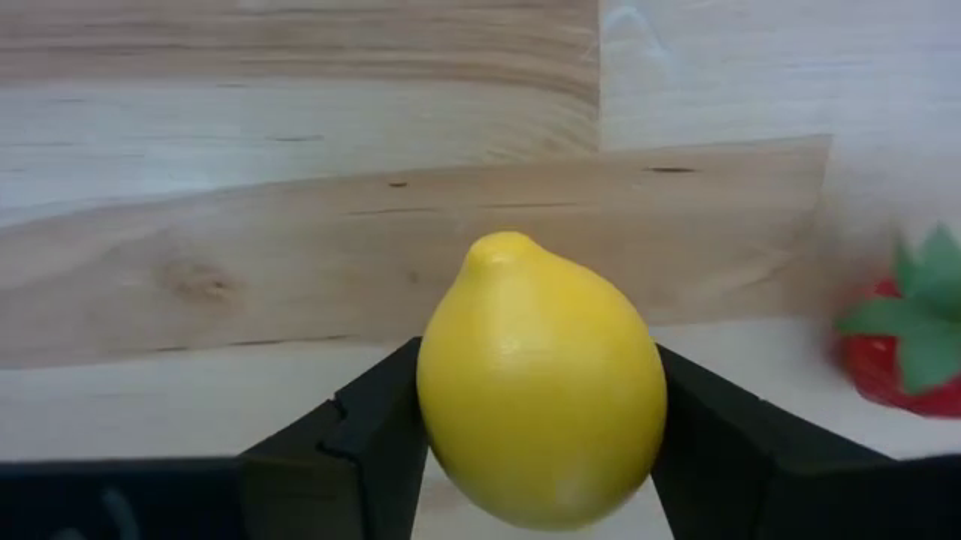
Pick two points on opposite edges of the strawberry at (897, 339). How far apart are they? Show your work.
Physical size ~ 3.6 cm
Endpoints: (897, 245), (897, 405)
Size in pixels = 405 - 245 = 160 px
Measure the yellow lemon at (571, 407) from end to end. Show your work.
Physical size ~ 4.5 cm
Endpoints: (426, 331), (656, 452)
Size in pixels = sqrt((656 - 426)**2 + (452 - 331)**2) = 260 px
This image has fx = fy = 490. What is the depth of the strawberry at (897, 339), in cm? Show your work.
Depth = focal length * physical size / size in pixels = 490 * 3.6 / 160 = 11.0 cm
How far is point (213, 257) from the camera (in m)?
0.12
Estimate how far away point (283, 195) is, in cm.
11.9
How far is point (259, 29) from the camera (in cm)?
10.4
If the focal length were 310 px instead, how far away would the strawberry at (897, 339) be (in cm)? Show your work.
Depth = focal length * physical size / size in pixels = 310 * 3.6 / 160 = 7.0 cm
